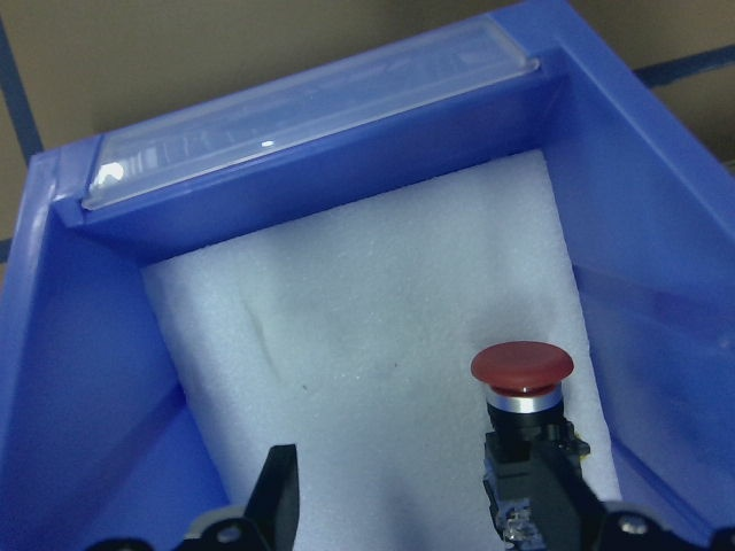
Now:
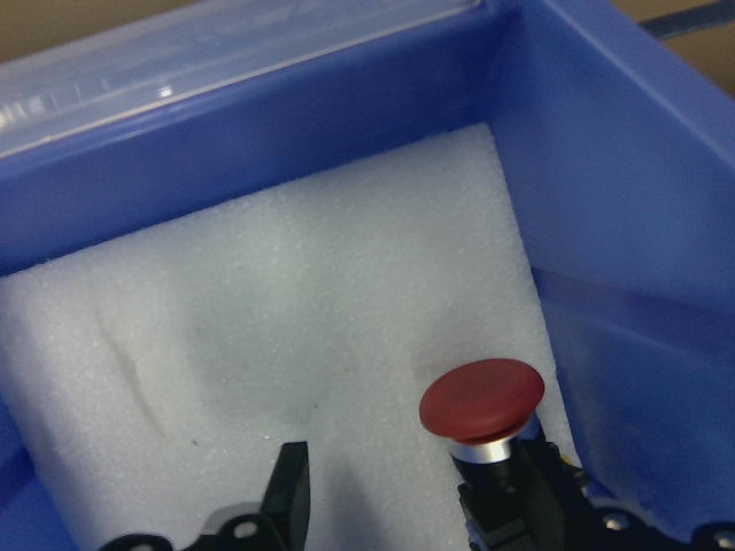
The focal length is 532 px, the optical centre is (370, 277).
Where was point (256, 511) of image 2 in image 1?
on the gripper
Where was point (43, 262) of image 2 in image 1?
[203, 246]
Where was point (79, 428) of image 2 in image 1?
[221, 371]
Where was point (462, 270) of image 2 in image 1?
[516, 265]
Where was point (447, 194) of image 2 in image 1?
[506, 205]
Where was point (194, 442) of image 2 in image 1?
[304, 387]
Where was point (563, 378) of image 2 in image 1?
[595, 354]
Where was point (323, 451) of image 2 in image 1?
[400, 400]
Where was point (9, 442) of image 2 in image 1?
[173, 377]
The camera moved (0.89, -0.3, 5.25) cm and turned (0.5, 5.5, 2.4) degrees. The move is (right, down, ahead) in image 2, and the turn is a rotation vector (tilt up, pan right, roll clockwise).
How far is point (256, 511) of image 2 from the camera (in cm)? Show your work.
Same point in image 1: it moves with the camera, so can't triangulate
Depth ≈ 11.8 cm
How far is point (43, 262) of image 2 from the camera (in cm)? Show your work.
Same point in image 1: (203, 246)
Lens distortion: small
Corrected for the turn = (203, 246) rotated by (-0.5, -5.5, -2.4) degrees = (144, 258)
Parallax in x = 144 − 43 = 101 px
Pixels from centre = 144 − 370 = -226 px
Depth = (focal length × move right − pixels from centre × move ahead) / parallax = (532 × 0.89 − (-226) × 5.25) / 101 = (473.48 − (-1186.5)) / 101 = 1659.98 / 101 = 16.4 cm
